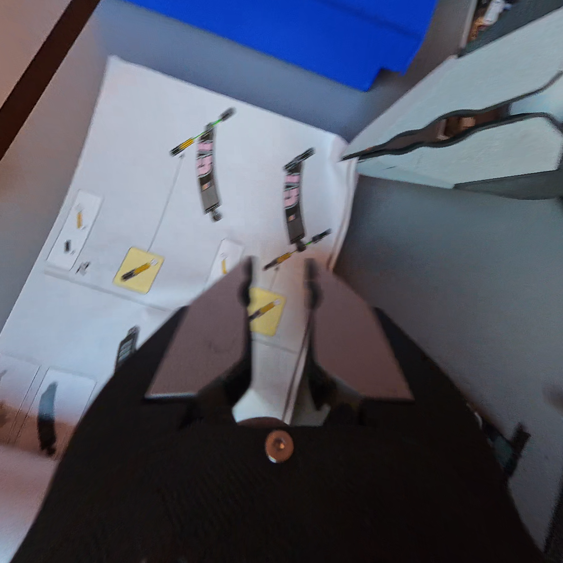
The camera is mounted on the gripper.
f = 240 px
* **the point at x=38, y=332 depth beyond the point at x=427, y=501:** 10.9cm
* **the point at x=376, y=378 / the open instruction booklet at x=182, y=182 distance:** 18.1cm
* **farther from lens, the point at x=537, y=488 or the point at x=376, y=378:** the point at x=537, y=488
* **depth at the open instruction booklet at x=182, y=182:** 17.8cm
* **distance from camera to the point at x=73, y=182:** 17.0cm
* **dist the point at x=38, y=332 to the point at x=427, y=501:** 21.3cm
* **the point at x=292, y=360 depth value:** 16.5cm
